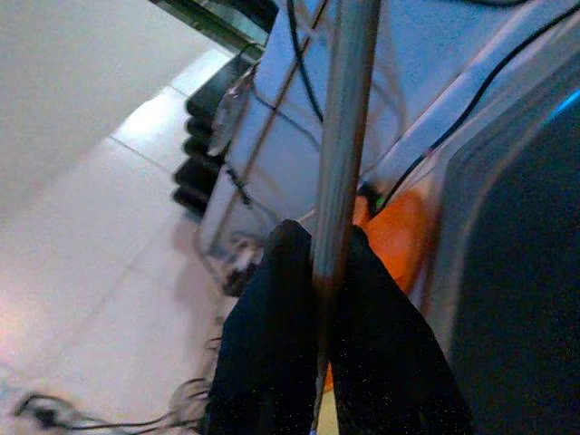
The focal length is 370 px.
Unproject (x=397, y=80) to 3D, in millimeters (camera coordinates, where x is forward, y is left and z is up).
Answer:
(402, -120, 147)

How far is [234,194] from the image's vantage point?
663 millimetres

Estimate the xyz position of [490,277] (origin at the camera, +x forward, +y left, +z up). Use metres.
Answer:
(0.270, -0.151, -0.050)

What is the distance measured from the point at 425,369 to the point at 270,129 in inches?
18.75

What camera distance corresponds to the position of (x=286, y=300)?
2.60 inches

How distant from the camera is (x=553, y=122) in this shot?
0.27m

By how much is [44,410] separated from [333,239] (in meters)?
0.83

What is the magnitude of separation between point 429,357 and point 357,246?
0.090ft

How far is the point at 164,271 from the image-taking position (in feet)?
2.80

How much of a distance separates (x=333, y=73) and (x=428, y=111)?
387 millimetres

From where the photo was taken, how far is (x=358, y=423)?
0.07 metres

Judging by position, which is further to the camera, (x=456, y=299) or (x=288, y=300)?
(x=456, y=299)

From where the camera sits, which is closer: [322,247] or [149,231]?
[322,247]

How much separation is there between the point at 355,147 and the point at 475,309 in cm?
23.9

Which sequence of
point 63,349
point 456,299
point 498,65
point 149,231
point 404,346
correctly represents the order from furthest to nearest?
point 149,231 > point 63,349 > point 498,65 > point 456,299 > point 404,346

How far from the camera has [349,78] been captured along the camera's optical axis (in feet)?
0.21

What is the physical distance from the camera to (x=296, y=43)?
0.38 m

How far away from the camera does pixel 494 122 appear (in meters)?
0.33

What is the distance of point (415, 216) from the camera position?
0.34 metres

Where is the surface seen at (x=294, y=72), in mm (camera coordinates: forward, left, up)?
(423, -5, 164)

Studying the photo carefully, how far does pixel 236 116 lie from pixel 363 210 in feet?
0.74

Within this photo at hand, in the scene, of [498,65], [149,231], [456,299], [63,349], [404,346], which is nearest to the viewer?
[404,346]

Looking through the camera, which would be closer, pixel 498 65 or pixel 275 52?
pixel 498 65
